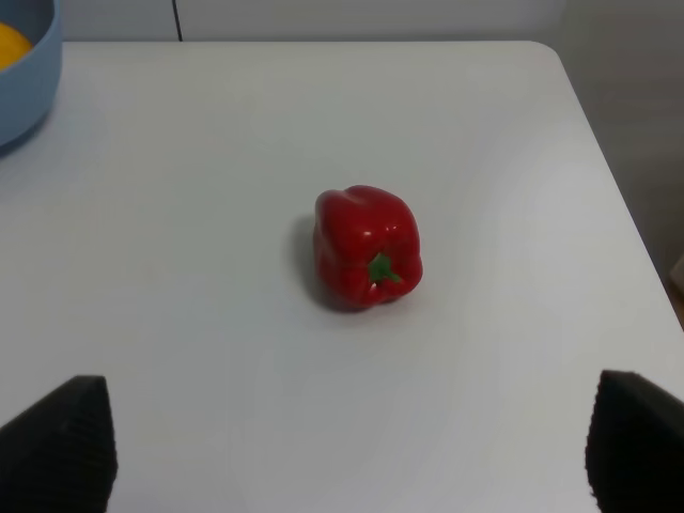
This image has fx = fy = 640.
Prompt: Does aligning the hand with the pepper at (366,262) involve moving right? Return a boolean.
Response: True

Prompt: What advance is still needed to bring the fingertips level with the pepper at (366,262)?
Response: Approx. 29.7 cm

